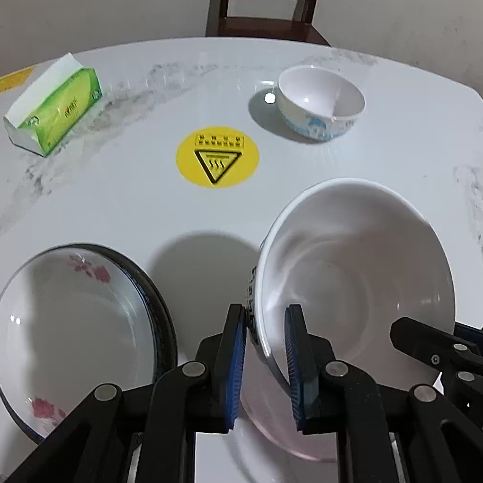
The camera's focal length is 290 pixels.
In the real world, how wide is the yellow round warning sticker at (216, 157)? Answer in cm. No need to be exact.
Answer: Approximately 10cm.
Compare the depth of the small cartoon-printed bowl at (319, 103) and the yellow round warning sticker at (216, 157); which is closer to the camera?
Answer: The yellow round warning sticker.
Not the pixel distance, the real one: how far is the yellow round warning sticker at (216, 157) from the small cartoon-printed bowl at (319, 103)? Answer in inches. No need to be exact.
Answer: Approximately 7in.
